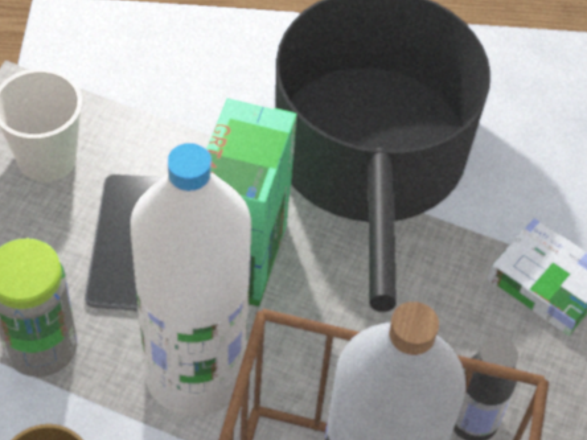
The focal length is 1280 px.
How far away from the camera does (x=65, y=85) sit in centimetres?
120.2

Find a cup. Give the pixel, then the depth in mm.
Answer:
(40,114), 1239 mm

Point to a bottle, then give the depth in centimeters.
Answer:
(390,415), 84.2 centimeters

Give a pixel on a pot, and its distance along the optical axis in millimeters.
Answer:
(376,99), 1306 millimeters

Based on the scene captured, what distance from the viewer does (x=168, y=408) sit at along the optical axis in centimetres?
110.5

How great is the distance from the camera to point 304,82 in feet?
4.29

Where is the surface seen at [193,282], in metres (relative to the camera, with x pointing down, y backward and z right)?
(0.045, -0.920, -0.072)

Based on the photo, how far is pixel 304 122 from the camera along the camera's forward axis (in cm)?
114.5

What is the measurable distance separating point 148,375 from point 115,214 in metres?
0.19

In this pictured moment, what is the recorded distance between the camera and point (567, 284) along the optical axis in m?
1.17

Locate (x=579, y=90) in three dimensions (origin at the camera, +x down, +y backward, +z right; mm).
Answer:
(-134, -1332, 296)

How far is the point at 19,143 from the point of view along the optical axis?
1170 mm

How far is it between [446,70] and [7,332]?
1.678ft

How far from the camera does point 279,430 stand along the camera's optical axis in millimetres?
1102

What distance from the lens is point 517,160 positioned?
4.191 ft
